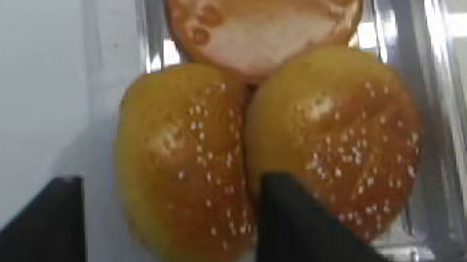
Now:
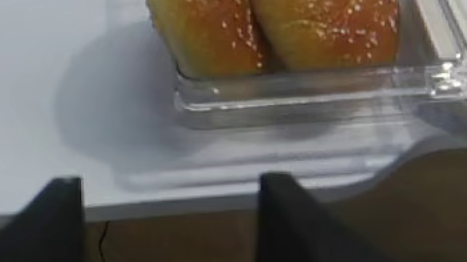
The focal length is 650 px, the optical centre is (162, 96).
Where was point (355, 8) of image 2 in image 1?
[368, 183]
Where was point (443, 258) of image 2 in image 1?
hidden
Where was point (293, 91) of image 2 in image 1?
out of view
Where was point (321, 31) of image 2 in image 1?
hidden
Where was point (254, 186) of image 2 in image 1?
out of view
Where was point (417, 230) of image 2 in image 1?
hidden
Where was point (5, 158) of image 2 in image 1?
out of view
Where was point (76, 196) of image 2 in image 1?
on the gripper
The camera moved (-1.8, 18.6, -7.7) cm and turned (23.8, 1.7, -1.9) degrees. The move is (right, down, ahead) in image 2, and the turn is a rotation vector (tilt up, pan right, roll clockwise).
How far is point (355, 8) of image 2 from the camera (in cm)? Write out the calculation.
Same point in image 1: (368, 183)
Lens distortion: small
With the camera's turn undone = (368, 183) rotated by (-23.8, -1.7, 1.9) degrees = (370, 499)
Parallax in y = 499 - 8 = 491 px
Pixels from centre = 499 - 96 = 403 px
Depth = (focal length · move down - pixels from centre · move ahead) / parallax = (650 · 18.6 - 403 · (-7.7)) / 491 = (12090 - (-3103.1)) / 491 = 15193.1 / 491 = 30.9 cm
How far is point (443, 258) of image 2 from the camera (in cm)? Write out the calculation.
Same point in image 1: hidden, so can't triangulate
Depth by eye ≈ 112.9 cm
